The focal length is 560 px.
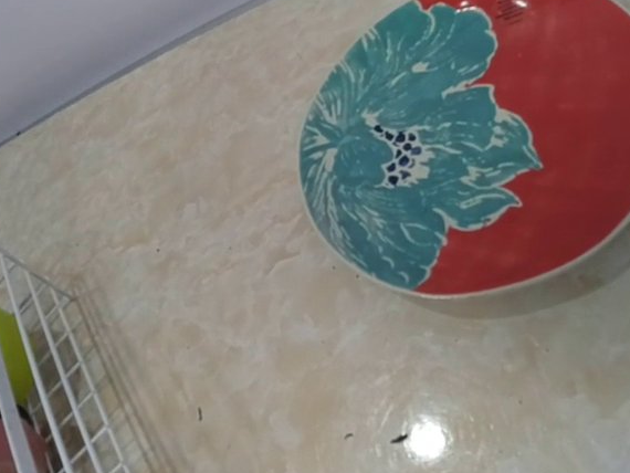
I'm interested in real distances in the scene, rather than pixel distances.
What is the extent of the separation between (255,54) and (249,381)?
27.3 centimetres

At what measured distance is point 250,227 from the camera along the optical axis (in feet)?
1.250

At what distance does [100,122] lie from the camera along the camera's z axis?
1.779ft

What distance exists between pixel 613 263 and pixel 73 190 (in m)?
0.460

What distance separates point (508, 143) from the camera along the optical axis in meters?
0.300

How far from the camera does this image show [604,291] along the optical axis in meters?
0.254

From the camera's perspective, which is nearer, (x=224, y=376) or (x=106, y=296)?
(x=224, y=376)

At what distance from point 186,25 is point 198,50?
6.8cm

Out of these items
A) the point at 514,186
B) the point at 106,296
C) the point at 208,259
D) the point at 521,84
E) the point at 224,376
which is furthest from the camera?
the point at 106,296

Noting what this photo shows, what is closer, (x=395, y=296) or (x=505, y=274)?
(x=505, y=274)

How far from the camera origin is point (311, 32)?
0.437 meters

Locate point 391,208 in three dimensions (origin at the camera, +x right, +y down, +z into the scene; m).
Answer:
(0.043, -0.016, 0.317)

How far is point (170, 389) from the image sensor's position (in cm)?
35.6

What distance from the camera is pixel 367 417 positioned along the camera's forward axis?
28.6 centimetres

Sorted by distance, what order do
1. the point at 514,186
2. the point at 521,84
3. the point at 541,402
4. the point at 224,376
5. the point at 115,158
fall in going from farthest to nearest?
the point at 115,158 > the point at 224,376 > the point at 521,84 > the point at 514,186 > the point at 541,402

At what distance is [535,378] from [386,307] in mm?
89

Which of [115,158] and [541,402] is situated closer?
[541,402]

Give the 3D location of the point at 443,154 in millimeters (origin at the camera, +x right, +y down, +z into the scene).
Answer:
(74, -47, 317)

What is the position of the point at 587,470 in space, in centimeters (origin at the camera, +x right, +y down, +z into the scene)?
(12.1, 10.3, 22.5)

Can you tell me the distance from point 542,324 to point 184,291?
0.237 meters

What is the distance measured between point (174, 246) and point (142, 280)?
0.036m

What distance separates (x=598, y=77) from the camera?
28.2 cm

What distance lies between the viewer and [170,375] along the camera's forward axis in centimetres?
36.2
